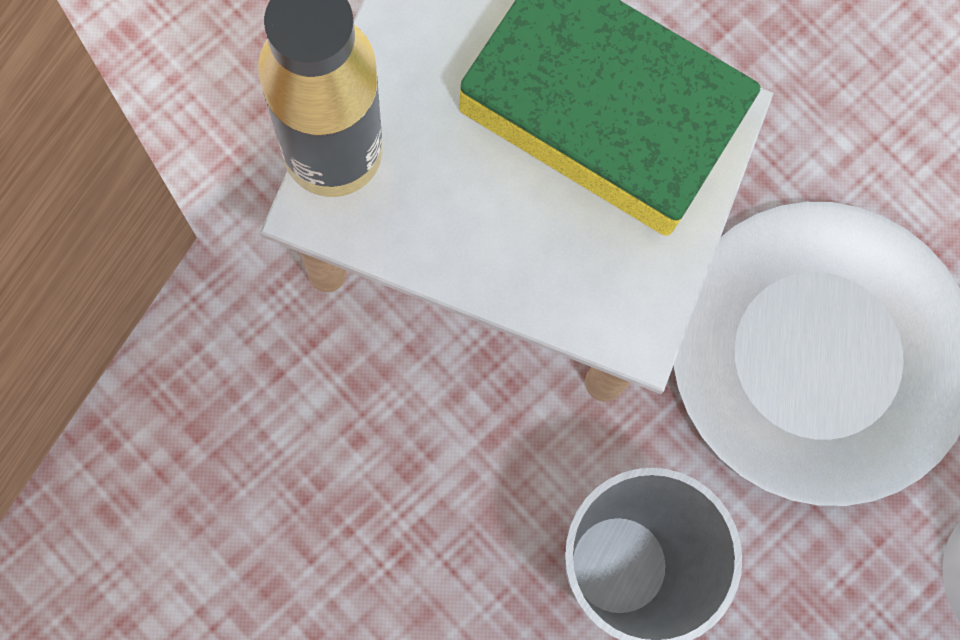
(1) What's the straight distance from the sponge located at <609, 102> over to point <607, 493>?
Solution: Approx. 6.4 inches.
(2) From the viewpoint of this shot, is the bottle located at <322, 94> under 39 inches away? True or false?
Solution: True.
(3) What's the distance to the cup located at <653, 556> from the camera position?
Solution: Approx. 26.5 inches.
